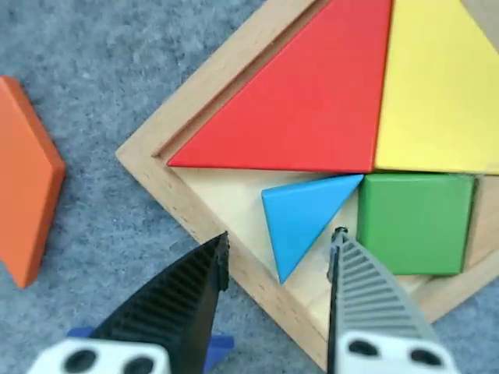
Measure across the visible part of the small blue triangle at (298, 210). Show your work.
True size ≈ 2.3 cm
Edge pixels: (269, 188), (323, 229)
Size in pixels = √((323 - 269)² + (229 - 188)²) = 68 px
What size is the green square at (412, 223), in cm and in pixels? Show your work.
True size ≈ 3.4 cm
Edge pixels: (359, 222), (467, 225)
Size in pixels = √((467 - 359)² + (225 - 222)²) = 108 px
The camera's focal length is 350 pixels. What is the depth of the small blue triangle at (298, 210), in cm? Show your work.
Depth = focal length · true size / size in pixels = 350 · 2.3 / 68 = 11.8 cm
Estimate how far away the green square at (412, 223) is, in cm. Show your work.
Depth = focal length · true size / size in pixels = 350 · 3.4 / 108 = 11.0 cm
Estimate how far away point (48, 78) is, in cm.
12.1
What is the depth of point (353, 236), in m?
0.13
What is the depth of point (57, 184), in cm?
12.3
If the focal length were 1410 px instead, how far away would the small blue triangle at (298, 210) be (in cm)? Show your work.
Depth = focal length · true size / size in pixels = 1410 · 2.3 / 68 = 47.7 cm
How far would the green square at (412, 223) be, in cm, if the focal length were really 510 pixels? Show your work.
Depth = focal length · true size / size in pixels = 510 · 3.4 / 108 = 16.1 cm
